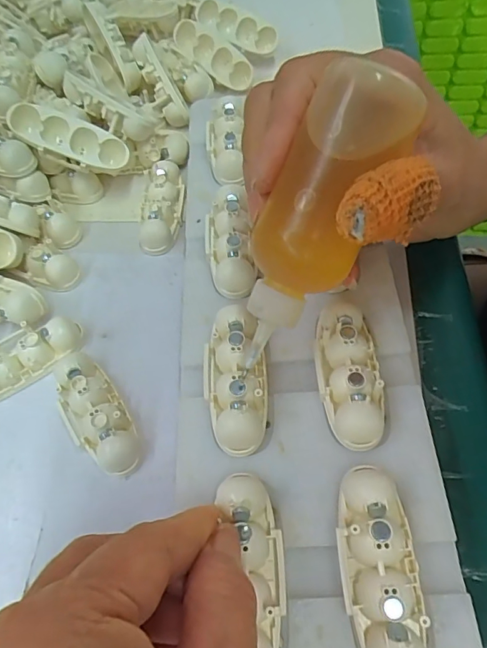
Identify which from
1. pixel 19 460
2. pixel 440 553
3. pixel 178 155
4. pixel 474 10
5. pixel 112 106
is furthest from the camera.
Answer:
pixel 474 10

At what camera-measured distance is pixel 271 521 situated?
6.59 inches

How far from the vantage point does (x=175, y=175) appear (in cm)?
28.4

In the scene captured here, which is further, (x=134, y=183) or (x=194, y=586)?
(x=134, y=183)

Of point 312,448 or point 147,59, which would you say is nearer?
point 312,448

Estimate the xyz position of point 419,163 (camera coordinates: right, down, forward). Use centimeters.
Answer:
(5.3, -4.8, 14.4)

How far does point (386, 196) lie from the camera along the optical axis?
0.136 metres

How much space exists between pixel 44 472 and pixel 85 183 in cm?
16.6

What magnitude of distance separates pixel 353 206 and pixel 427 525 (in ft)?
0.379

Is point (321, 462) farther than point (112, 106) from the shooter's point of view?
No

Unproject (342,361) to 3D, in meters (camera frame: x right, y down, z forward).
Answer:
(0.040, 0.015, 0.193)

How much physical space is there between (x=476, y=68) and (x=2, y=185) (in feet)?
3.453

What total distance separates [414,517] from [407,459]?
20mm

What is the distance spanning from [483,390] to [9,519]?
212 millimetres

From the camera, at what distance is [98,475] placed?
0.673 ft

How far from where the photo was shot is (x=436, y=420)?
0.681 ft

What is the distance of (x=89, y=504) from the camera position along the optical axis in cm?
19.9

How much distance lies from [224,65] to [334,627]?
0.328 metres

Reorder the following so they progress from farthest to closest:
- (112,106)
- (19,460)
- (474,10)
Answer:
(474,10) > (112,106) > (19,460)

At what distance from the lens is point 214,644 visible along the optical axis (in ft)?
0.357

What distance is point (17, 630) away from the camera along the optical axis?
8.7cm

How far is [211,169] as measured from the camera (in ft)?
0.865

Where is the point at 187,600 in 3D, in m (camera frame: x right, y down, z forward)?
(-0.015, 0.072, 0.124)
